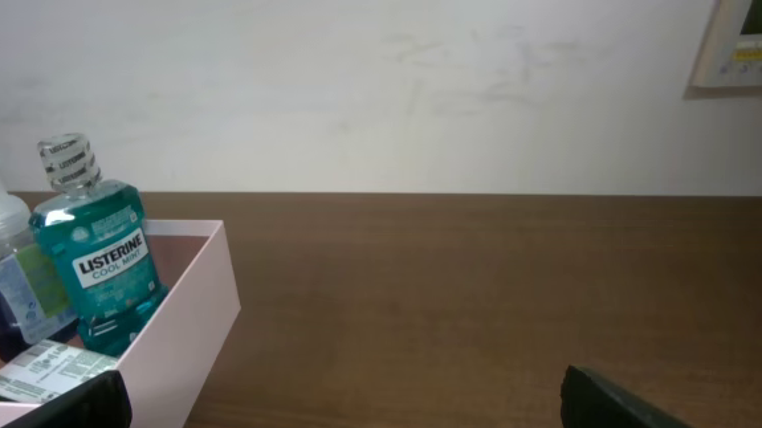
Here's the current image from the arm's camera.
need to line the fingers up with the mouthwash bottle at 86,223, which way, left or right? My answer: left.
Give the along-axis distance from the fingertip plane to the mouthwash bottle at 86,223. I need it in inches. That'd be 8.2in.
